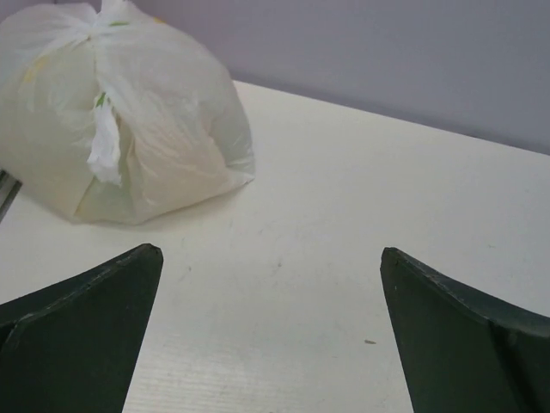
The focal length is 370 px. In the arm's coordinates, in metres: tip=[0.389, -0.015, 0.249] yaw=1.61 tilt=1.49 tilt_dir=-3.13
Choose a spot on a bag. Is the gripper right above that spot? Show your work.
Bag: at (104, 113)
Spot straight below the gripper: (218, 371)
Error right in the picture ≈ -0.122 m
Error up in the picture ≈ 0.166 m
Picture right, in the arm's axes = (cos(yaw), sin(yaw)) = (cos(1.61), sin(1.61)) = (-0.039, 0.999)
Picture up, in the arm's axes = (-sin(yaw), cos(yaw)) = (-0.999, -0.039)
Move = error right · picture right + error up · picture up = -0.122 · (-0.039, 0.999) + 0.166 · (-0.999, -0.039) = (-0.161, -0.128) m
Goal = tip + move = (0.389, -0.015) + (-0.161, -0.128) = (0.228, -0.143) m
Length of the move = √((-0.161)² + (-0.128)²) = 0.206 m
Lined up (within 0.02 m)? 0.206 ≥ 0.02, so no
